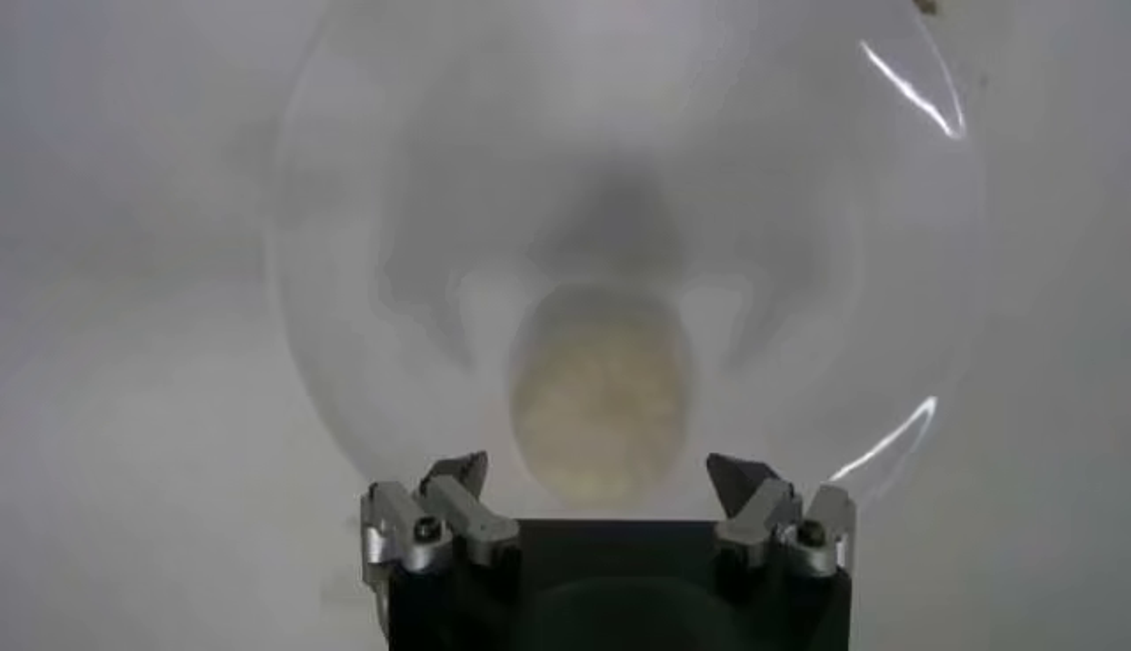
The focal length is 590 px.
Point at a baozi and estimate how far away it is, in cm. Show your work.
Position in the image: (601, 390)
Edge pixels: (510, 389), (688, 407)
Apparent size = sqrt((688 - 510)^2 + (407 - 389)^2) = 179 px
Physical size ≈ 8.5 cm
Distance = focal length * physical size / apparent size = 590 * 8.5 / 179 = 28.0 cm
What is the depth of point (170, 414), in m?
0.267
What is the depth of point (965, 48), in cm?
28.9
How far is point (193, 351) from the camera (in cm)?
26.7
